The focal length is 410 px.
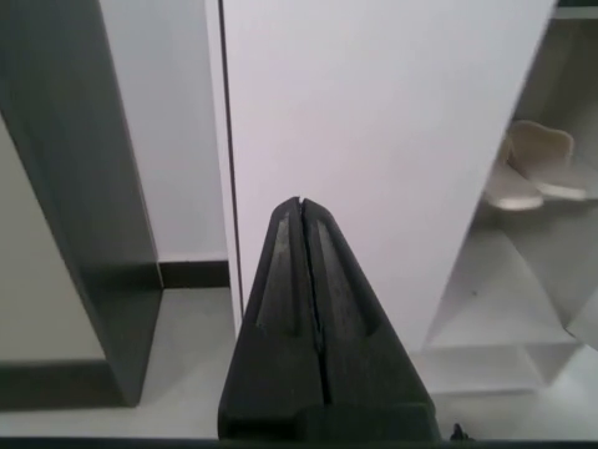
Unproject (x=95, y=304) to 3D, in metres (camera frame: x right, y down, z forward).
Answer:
(-0.243, 0.096, 0.475)

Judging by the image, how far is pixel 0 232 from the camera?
0.39 metres

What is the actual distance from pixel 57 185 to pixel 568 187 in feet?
1.81

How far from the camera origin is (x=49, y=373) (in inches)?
25.13

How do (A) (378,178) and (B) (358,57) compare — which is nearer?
(B) (358,57)

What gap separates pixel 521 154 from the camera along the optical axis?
21.98 inches

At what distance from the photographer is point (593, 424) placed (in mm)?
657

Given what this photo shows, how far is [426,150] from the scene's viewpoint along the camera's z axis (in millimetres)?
380

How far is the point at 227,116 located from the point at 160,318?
532mm

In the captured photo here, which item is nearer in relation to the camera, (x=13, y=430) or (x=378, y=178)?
(x=378, y=178)

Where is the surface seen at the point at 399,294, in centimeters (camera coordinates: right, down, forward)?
(11.5, 8.2, 49.4)

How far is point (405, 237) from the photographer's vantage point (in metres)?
0.44

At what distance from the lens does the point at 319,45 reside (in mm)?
317

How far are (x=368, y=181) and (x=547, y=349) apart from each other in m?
0.46

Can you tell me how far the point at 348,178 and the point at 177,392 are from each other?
472mm

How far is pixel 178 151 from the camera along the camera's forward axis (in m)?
0.64

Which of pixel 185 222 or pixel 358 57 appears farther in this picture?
pixel 185 222

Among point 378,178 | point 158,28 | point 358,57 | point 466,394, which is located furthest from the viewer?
point 466,394

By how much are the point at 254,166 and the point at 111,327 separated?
31.6 cm

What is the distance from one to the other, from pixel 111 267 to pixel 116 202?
0.09m

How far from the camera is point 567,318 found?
1.984 ft

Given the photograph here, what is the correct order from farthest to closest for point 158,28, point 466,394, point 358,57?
point 466,394
point 158,28
point 358,57

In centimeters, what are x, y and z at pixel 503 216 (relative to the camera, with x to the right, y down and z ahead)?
(35.7, -1.4, 75.7)
